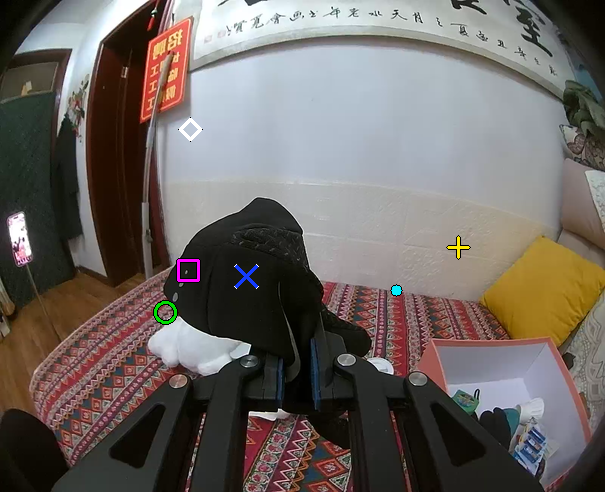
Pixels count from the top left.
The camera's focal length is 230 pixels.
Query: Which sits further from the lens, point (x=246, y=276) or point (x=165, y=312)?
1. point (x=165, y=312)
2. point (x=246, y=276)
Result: 1
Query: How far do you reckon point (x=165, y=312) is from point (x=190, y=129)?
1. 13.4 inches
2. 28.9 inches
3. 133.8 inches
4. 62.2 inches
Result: 2
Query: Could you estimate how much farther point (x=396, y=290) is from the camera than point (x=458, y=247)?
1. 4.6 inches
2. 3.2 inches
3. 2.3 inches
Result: 1
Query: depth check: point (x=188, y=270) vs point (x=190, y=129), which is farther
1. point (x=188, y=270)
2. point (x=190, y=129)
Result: 2
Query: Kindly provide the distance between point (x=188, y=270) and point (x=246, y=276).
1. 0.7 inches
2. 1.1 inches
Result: 2
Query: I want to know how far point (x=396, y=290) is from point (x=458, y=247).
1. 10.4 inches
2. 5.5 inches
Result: 1
